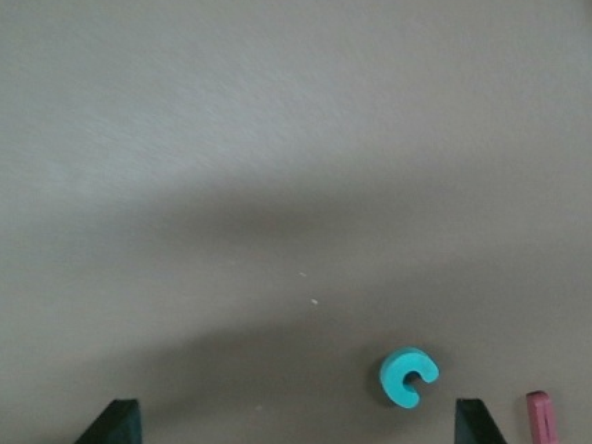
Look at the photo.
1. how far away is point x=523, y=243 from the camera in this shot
It's roughly 236 mm from the lens.
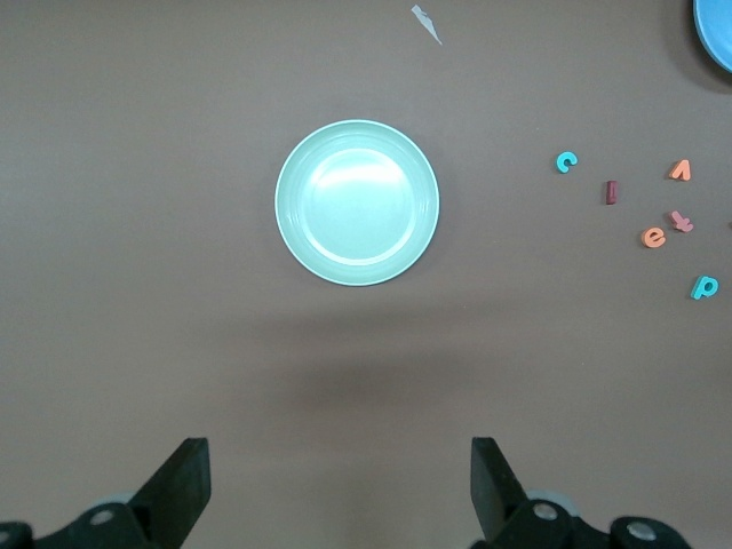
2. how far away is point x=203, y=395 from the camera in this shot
It's roughly 596 mm from the lens.
